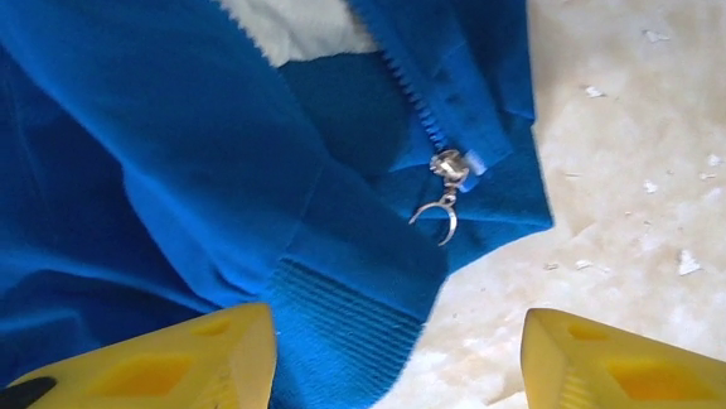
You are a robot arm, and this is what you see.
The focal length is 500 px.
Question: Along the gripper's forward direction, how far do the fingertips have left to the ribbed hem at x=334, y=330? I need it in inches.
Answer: 0.8 inches.

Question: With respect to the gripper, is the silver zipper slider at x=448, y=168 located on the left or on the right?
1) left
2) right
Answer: 2

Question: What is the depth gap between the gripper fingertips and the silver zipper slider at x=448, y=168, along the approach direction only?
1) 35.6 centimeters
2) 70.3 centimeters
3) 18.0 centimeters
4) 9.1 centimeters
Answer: 4

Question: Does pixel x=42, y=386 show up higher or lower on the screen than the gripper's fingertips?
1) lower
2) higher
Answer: 1

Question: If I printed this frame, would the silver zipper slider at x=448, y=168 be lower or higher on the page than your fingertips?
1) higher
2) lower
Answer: 1

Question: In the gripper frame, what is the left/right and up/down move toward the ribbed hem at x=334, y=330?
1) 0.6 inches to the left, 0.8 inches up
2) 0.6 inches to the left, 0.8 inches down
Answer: 2

